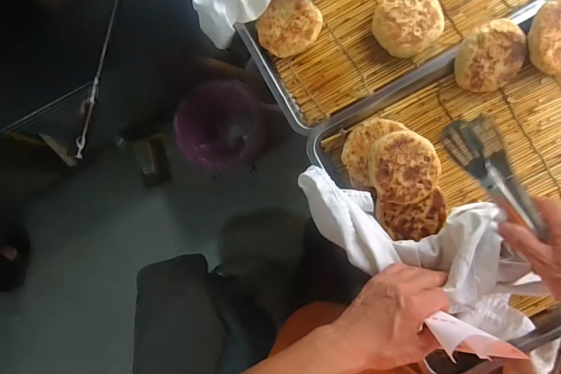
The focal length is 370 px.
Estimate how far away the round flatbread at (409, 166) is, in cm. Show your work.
Opposite edges: (406, 129), (406, 205)
Actual size ≈ 10.1 cm
Apparent size = 205 - 129 = 76 px
Distance from the camera = focal length * actual size / apparent size = 370 * 10.1 / 76 = 49.2 cm
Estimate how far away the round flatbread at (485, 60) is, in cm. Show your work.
Opposite edges: (493, 20), (492, 92)
Actual size ≈ 9.8 cm
Apparent size = sqrt((493 - 492)^2 + (92 - 20)^2) = 72 px
Distance from the camera = focal length * actual size / apparent size = 370 * 9.8 / 72 = 50.4 cm
